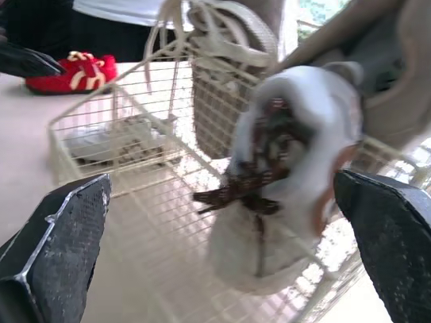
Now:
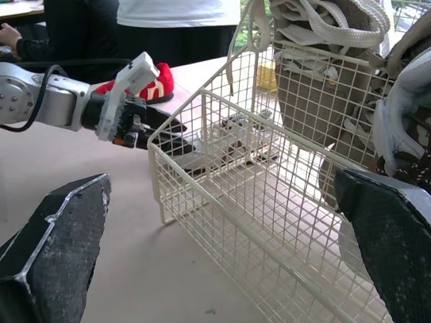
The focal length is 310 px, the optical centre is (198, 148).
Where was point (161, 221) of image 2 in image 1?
hidden
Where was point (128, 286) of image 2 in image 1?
hidden
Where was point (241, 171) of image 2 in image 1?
[155, 172]
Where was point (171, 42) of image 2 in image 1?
[125, 37]
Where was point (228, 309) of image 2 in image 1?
[100, 302]
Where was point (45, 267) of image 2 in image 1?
on the gripper
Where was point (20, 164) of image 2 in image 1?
out of view
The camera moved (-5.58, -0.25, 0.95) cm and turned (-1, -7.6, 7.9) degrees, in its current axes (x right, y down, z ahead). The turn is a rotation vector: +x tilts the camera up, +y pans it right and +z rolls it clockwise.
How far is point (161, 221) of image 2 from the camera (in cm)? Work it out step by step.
Match in image 1: hidden, so can't triangulate
Depth by eye ≈ 34.6 cm
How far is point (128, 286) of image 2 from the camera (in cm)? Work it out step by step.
Match in image 1: hidden, so can't triangulate
Depth by eye ≈ 28.3 cm
